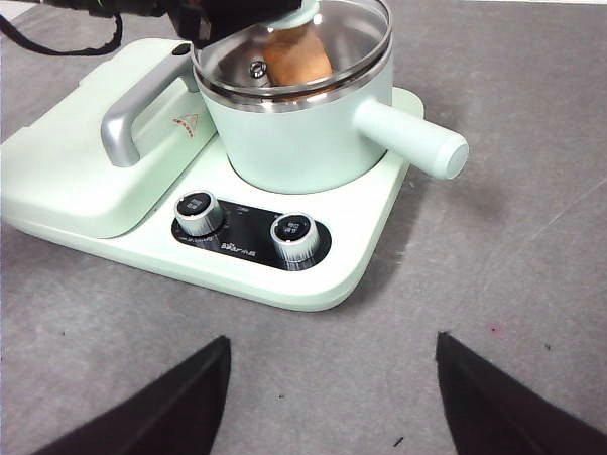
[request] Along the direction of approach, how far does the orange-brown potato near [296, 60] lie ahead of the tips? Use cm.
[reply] 27.2 centimeters
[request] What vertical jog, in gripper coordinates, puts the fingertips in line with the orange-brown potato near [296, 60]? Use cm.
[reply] up by 7.5 centimeters
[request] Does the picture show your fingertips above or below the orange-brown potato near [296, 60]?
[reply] below
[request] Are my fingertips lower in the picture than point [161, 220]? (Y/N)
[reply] Y
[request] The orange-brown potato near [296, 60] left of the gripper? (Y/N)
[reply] Y
